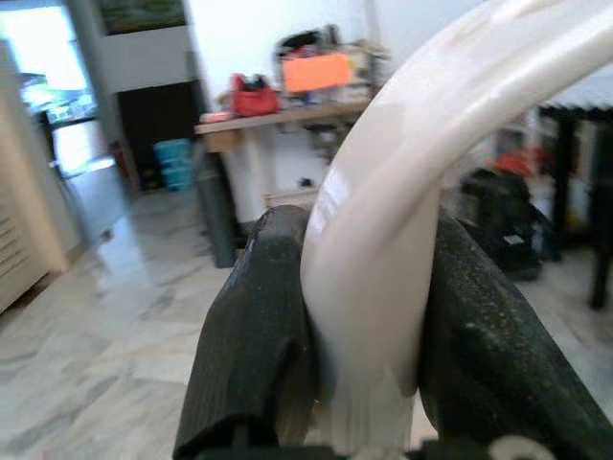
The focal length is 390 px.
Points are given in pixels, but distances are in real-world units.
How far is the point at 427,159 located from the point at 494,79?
0.069 feet

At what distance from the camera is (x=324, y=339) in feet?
0.218

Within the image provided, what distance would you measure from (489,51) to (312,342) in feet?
0.229

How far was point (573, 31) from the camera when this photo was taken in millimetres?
73

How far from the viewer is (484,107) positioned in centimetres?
8.4

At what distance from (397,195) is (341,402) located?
1.83 inches

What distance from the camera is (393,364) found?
67mm

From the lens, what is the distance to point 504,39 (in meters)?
0.080

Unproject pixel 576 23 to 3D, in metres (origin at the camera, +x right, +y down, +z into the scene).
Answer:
(0.050, -0.037, 0.072)

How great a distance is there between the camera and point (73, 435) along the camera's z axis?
3.492ft

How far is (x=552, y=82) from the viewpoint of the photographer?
0.080 metres

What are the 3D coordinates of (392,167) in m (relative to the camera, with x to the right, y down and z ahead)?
(0.020, -0.013, 0.092)

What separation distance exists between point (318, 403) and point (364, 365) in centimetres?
1.3

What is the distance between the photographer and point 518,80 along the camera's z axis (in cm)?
7.9

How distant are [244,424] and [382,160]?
2.67 inches

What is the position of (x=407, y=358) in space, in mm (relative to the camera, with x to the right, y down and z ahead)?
(17, 24, 67)

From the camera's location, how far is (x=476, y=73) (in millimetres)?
83
